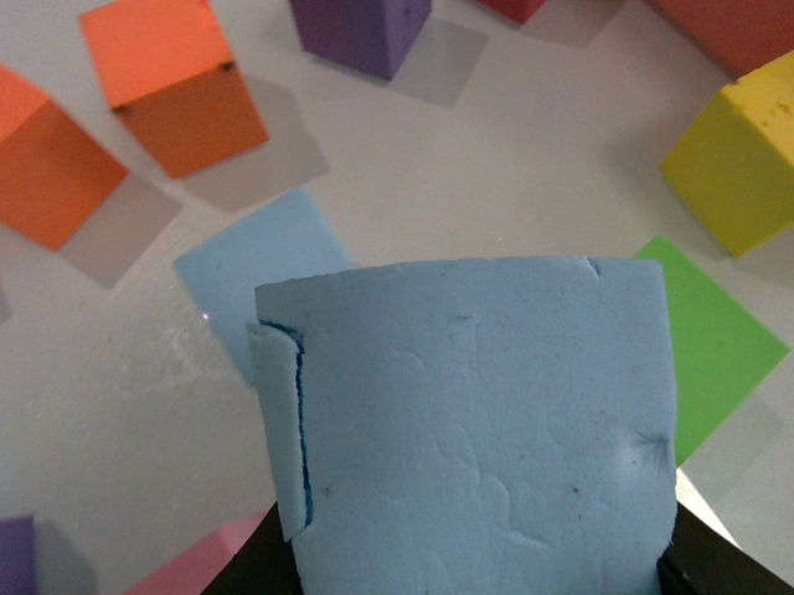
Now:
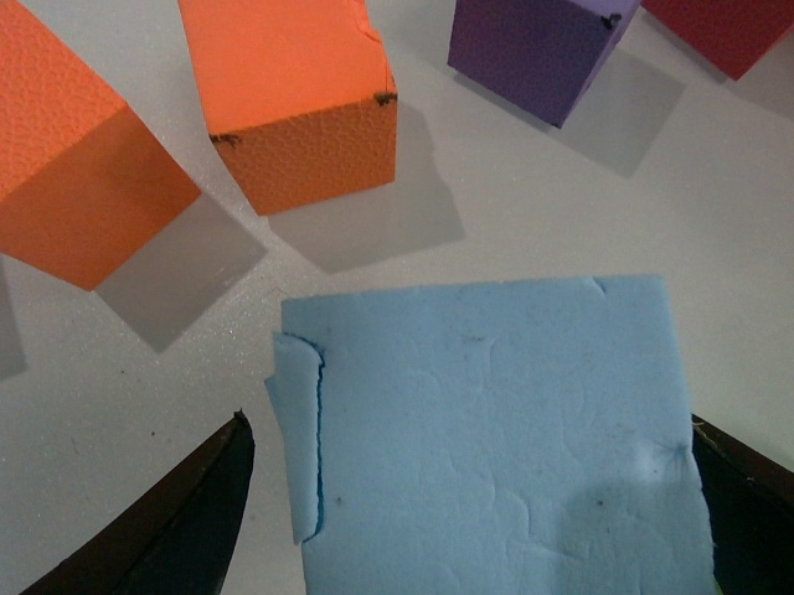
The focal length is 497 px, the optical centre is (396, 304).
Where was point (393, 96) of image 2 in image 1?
[233, 63]
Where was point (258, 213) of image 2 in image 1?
[171, 176]
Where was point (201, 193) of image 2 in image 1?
[128, 172]
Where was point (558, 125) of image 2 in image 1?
[390, 79]
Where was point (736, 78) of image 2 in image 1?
[523, 23]
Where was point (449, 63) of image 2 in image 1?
[305, 50]
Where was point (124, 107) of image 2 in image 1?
[49, 99]
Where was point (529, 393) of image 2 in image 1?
moved
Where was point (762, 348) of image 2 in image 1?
[565, 212]
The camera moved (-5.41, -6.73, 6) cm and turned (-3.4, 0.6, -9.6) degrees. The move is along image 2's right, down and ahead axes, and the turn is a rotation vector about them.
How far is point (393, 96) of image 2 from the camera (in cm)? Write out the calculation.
Match in image 1: (233, 63)
Lens distortion: small
Corrected for the turn = (233, 63) rotated by (3.4, -0.6, 9.6) degrees = (268, -1)
Disparity in x = 268 - 393 = -125 px
Pixels from centre = 268 - 396 = -128 px
Depth = (focal length * move right - pixels from centre * move ahead) / disparity = (497 * (-5.41) - (-128) * 6) / (-125) = (-2688.77 - (-768)) / (-125) = -1920.77 / (-125) = 15.4 cm
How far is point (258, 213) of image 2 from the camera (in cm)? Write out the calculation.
Match in image 1: (171, 176)
Lens distortion: small
Corrected for the turn = (171, 176) rotated by (3.4, -0.6, 9.6) degrees = (188, 106)
Disparity in y = 106 - 213 = -107 px
Pixels from centre = 106 - 304 = -198 px
Depth = (focal length * move down - pixels from centre * move ahead) / disparity = (497 * (-6.73) - (-198) * 6) / (-107) = (-3344.81 - (-1188)) / (-107) = -2156.81 / (-107) = 20.2 cm
